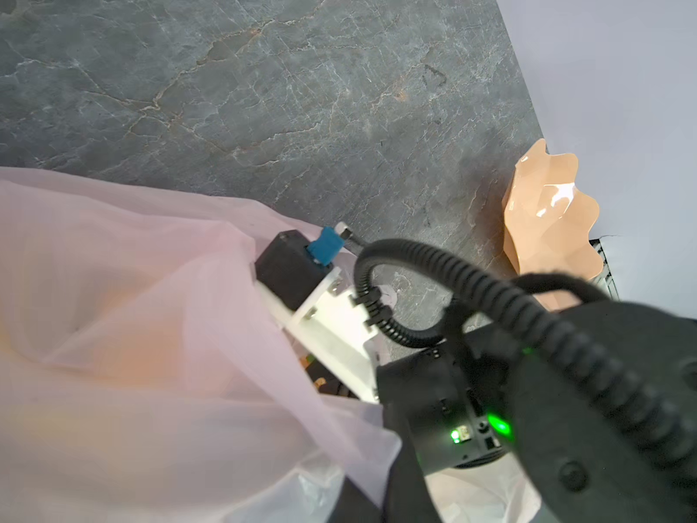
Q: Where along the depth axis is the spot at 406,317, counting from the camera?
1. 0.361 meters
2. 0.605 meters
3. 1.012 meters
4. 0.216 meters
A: 1. 0.361 meters
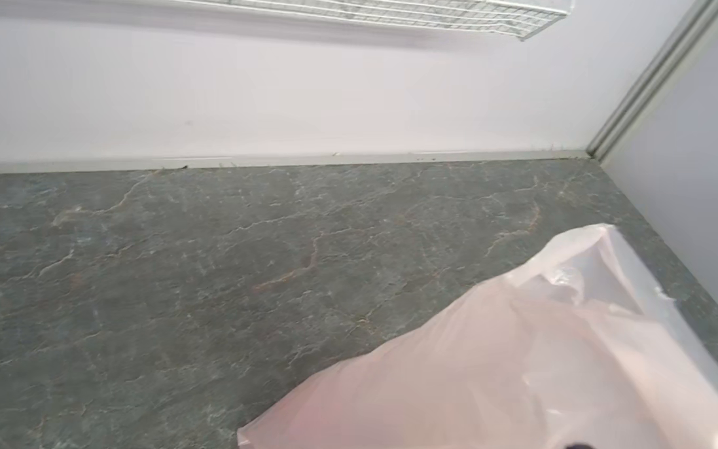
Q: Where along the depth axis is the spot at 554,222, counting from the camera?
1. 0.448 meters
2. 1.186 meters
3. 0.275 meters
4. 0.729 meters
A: 4. 0.729 meters
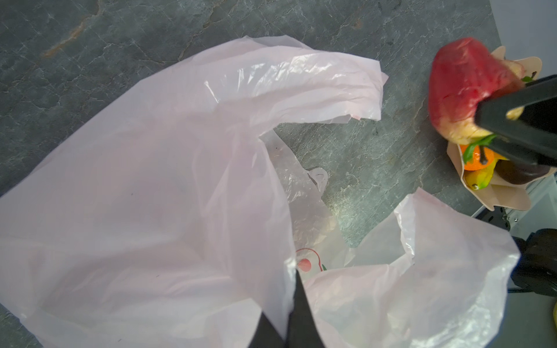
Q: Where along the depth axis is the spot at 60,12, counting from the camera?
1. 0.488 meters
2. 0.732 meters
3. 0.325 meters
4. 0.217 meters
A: 4. 0.217 meters
